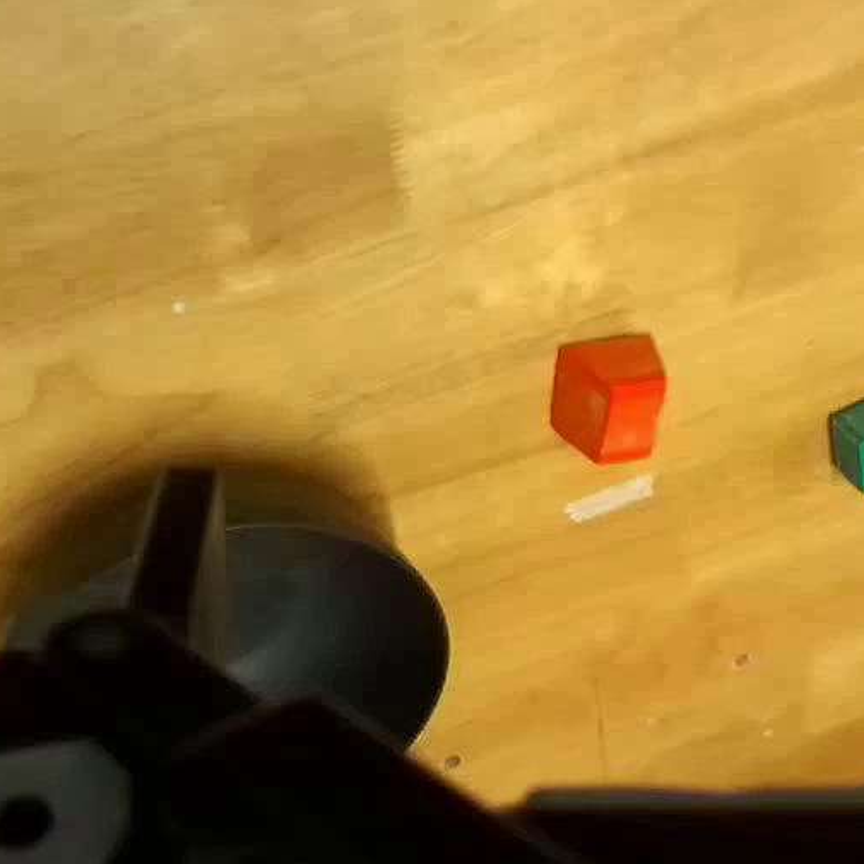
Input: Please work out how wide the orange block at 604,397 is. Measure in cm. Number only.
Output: 4.3
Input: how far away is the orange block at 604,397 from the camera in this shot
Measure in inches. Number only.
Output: 19.0
